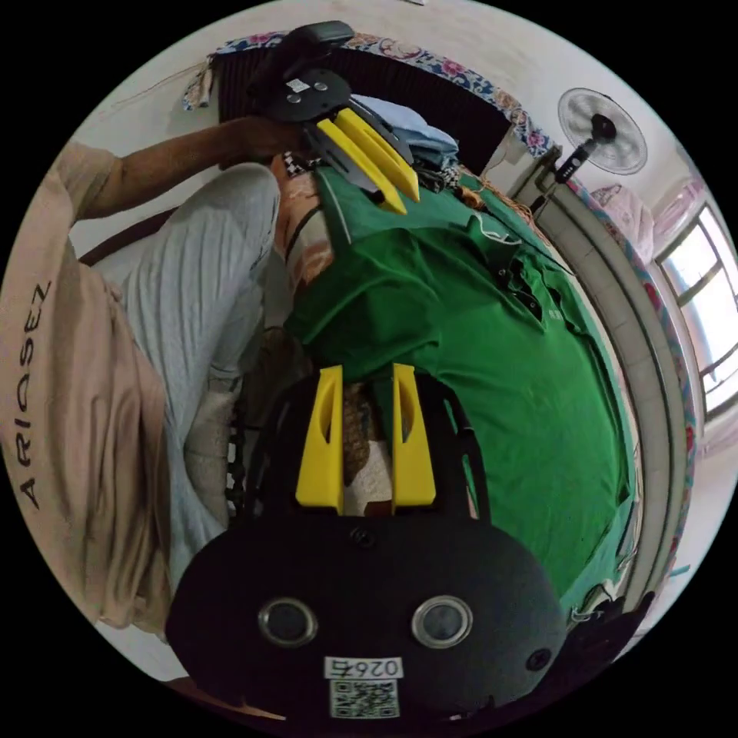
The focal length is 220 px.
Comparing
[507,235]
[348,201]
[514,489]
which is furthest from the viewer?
[507,235]

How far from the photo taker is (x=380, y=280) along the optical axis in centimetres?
26.7

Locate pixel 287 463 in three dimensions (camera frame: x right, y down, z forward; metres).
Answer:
(-0.029, 0.032, 0.069)

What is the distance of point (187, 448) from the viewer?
237mm

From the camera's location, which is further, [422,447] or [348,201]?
[348,201]

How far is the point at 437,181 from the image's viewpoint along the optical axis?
0.48 m

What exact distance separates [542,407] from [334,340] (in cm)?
34.7

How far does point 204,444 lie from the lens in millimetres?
252

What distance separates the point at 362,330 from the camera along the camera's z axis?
25.0cm

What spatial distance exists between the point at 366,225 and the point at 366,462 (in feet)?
1.20

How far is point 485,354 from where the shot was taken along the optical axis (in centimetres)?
28.4

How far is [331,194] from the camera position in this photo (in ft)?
1.14

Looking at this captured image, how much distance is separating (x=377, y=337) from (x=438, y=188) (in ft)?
1.93

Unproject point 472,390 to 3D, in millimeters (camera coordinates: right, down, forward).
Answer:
(129, 24, 259)

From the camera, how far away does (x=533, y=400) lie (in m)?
0.29

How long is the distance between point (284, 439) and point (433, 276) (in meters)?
0.32

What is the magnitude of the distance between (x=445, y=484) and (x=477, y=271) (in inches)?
15.38

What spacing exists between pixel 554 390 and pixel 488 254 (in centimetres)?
29.2

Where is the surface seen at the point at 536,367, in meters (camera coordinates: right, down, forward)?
(0.294, -0.008, 0.318)

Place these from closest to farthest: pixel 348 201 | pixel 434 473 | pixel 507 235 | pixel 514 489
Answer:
pixel 434 473
pixel 514 489
pixel 348 201
pixel 507 235

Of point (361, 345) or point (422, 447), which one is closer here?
point (422, 447)

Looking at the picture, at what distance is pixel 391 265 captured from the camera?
286 mm

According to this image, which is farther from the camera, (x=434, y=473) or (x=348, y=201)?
(x=348, y=201)
